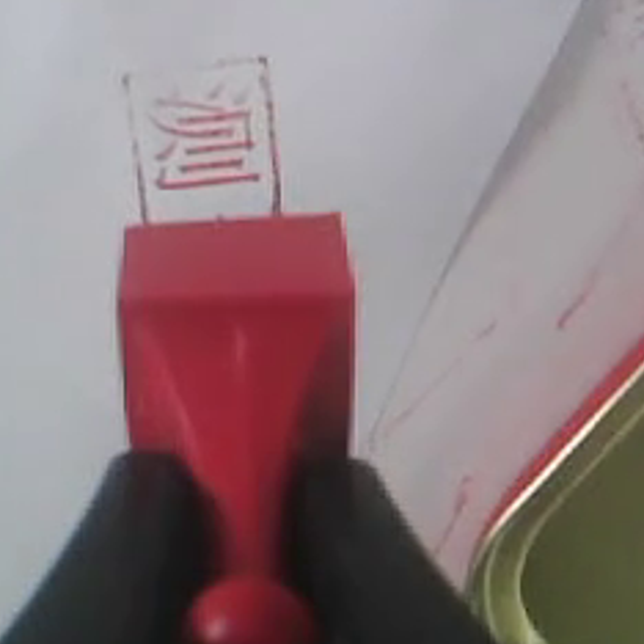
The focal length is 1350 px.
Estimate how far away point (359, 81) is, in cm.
18.7
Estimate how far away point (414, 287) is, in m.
0.194
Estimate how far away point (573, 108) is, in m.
0.188
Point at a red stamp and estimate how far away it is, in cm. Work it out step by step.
Pixel: (202, 122)
Opposite edges: (132, 151), (274, 133)
Size in pixels = sqrt((274 - 132)^2 + (151 - 133)^2) = 143 px
Actual size ≈ 2.0 cm
Distance from the camera = focal length * actual size / size in pixels = 1350 * 2.0 / 143 = 18.9 cm
